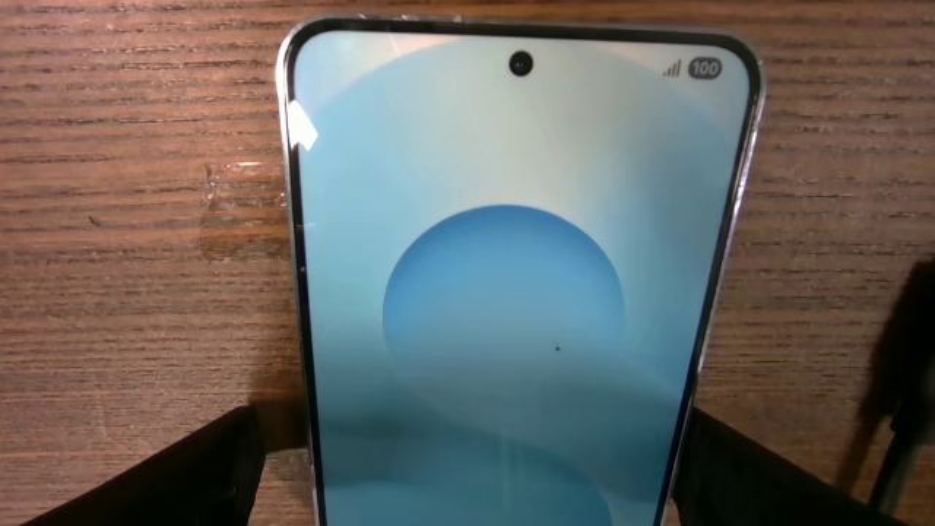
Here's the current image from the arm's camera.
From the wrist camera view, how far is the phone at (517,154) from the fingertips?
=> Around 6 centimetres to the phone at (517,154).
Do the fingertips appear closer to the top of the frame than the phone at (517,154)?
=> No.
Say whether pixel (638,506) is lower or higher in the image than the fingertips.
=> Pixel (638,506) is lower in the image.
